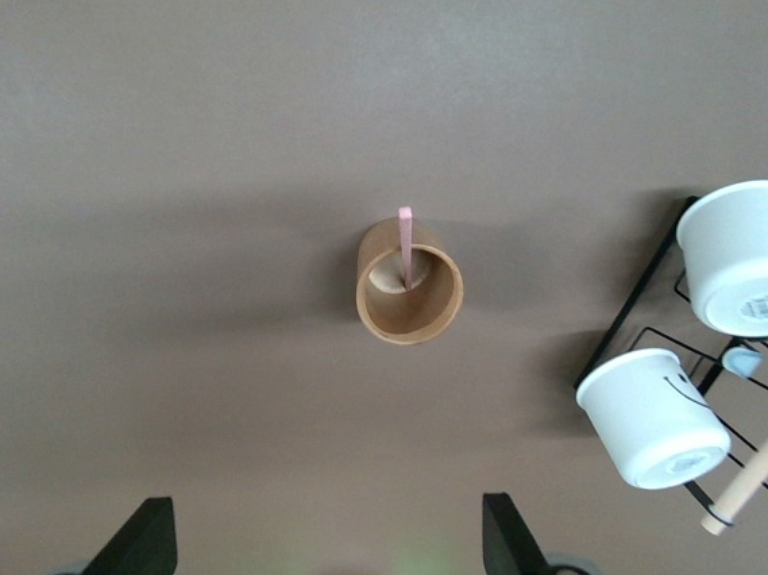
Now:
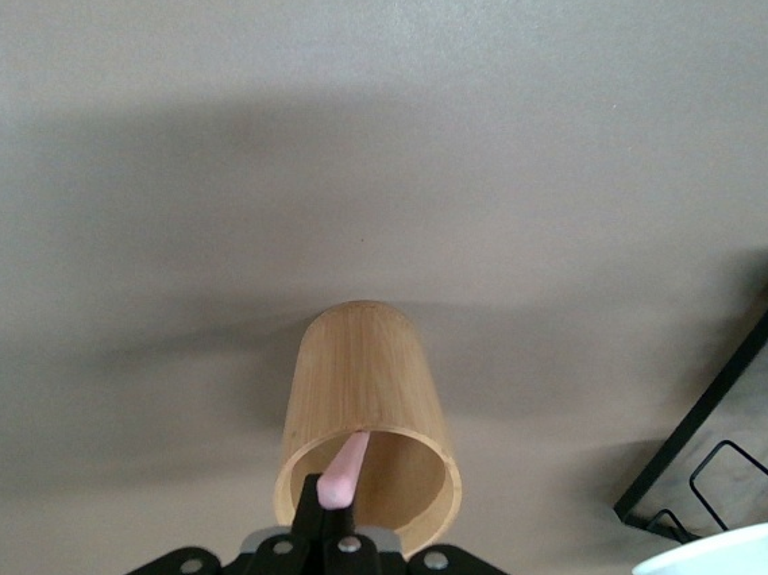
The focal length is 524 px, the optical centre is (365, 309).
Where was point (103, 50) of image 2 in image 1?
[260, 51]
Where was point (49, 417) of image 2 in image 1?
[185, 294]
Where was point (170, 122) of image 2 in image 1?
[294, 95]
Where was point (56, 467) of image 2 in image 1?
[182, 334]
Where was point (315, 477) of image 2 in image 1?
on the gripper
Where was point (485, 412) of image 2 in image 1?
[480, 302]
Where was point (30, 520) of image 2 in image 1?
[157, 377]
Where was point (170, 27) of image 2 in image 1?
[301, 39]
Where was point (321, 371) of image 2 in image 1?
[381, 237]
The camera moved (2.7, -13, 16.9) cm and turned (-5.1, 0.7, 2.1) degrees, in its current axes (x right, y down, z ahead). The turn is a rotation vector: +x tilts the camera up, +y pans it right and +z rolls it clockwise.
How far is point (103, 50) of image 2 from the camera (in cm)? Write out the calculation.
In image 1: (260, 51)
Lens distortion: small
Without the rotation = (260, 51) rotated by (5.1, -0.7, -2.1) degrees = (237, -6)
Shift in x = 237 - 103 = 134 px
Pixels from centre = 237 - 365 = -128 px
Depth = (focal length * move right - pixels from centre * move ahead) / shift = (524 * 2.7 - (-128) * 16.9) / 134 = (1414.8 - (-2163.2)) / 134 = 3578 / 134 = 26.7 cm
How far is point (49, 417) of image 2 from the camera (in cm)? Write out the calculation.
In image 1: (185, 294)
Lens distortion: small
Without the rotation = (185, 294) rotated by (5.1, -0.7, -2.1) degrees = (175, 254)
Shift in y = 254 - 417 = -163 px
Pixels from centre = 254 - 309 = -55 px
Depth = (focal length * move down - pixels from centre * move ahead) / shift = (524 * (-13) - (-55) * 16.9) / (-163) = (-6812 - (-929.5)) / (-163) = -5882.5 / (-163) = 36.1 cm
